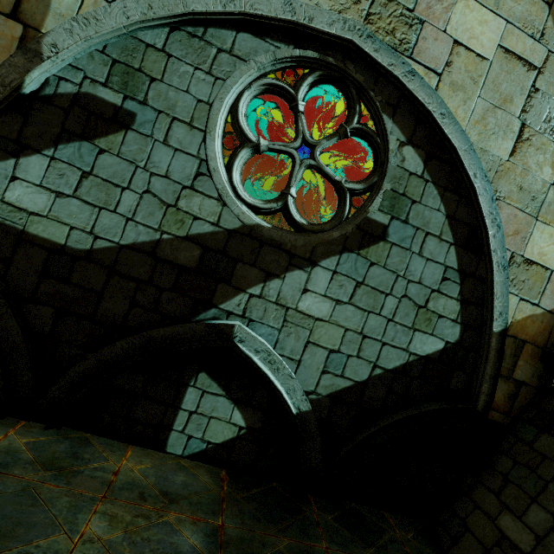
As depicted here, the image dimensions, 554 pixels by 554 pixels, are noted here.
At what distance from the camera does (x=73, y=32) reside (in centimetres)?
367

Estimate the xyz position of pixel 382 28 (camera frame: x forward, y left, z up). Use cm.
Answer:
(429, -163, 384)

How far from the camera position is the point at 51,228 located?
3.84m

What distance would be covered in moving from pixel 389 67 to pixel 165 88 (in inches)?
134

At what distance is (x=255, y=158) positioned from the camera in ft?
32.7

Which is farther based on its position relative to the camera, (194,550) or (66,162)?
(66,162)

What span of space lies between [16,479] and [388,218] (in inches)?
228

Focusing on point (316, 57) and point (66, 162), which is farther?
point (316, 57)

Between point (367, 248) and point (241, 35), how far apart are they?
12.1 ft

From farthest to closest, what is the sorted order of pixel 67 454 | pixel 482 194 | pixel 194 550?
pixel 482 194 → pixel 67 454 → pixel 194 550

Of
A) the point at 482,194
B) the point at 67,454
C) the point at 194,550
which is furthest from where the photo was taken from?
the point at 482,194

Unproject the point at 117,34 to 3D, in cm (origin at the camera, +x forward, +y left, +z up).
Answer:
(377, 218, 331)

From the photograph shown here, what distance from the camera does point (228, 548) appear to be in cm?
311

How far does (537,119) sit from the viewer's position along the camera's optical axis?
15.6 ft

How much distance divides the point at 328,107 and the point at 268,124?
2.35 metres

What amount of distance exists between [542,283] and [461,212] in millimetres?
2012

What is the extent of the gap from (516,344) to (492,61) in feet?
15.8

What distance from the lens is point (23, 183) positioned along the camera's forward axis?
12.4 ft

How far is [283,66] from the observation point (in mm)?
4254

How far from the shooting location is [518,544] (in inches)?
150

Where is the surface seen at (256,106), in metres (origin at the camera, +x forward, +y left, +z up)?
(9.89, 0.73, 6.10)

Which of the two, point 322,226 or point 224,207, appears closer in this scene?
point 224,207

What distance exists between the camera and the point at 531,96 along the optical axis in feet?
15.5
